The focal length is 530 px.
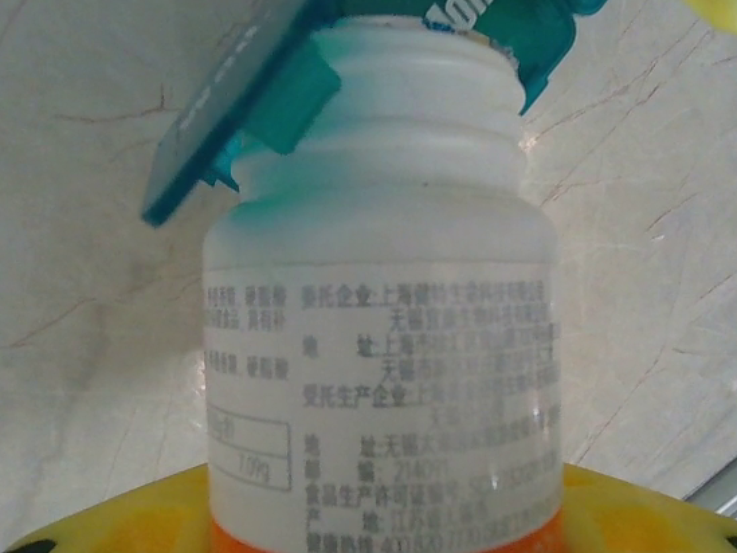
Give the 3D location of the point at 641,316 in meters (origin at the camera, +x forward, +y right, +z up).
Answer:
(0.155, 0.082, -0.012)

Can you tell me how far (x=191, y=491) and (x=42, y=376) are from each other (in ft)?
0.160

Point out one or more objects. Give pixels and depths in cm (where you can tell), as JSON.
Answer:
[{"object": "white bottle", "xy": [380, 336], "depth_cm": 5.1}, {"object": "teal containers", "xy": [243, 89]}]

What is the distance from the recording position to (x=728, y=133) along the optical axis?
0.138m

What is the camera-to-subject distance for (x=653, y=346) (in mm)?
162

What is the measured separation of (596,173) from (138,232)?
4.12 inches

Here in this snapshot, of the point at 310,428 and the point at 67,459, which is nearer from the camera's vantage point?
the point at 310,428

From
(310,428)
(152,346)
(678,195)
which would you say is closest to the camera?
(310,428)

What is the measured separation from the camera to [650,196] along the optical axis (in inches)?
5.41

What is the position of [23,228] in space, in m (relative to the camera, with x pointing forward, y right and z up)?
(0.092, -0.059, 0.008)

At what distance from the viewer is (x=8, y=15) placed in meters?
0.080

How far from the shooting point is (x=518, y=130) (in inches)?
2.55

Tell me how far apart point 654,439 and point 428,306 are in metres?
0.172

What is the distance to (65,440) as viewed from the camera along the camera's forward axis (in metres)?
0.109

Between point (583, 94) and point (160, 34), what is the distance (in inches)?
3.49

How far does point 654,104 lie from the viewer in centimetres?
12.6

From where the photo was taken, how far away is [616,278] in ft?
0.475

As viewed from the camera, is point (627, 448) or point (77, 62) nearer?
point (77, 62)
